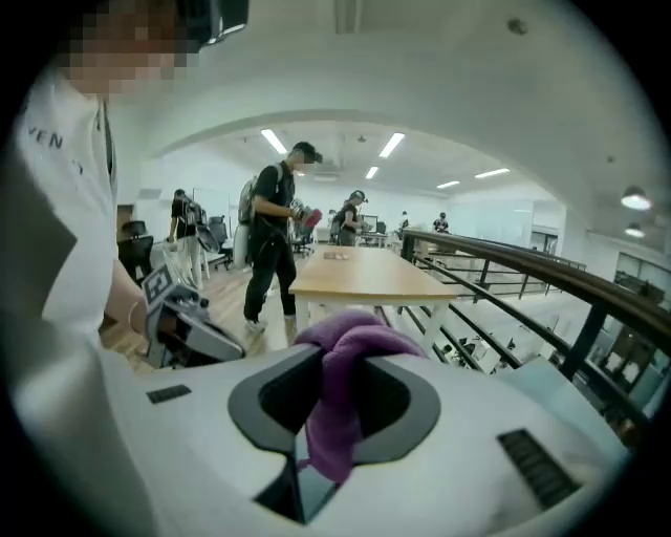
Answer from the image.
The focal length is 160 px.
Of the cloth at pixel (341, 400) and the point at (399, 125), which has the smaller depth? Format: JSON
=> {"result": "cloth at pixel (341, 400)"}
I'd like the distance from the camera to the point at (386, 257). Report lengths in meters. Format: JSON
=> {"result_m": 1.383}
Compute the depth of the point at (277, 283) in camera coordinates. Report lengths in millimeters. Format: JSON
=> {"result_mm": 2546}
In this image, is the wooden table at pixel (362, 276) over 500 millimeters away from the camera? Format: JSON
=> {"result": true}
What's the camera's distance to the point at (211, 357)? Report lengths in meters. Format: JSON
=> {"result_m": 0.154}
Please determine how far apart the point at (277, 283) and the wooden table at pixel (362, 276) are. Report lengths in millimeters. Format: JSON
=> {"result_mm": 2041}
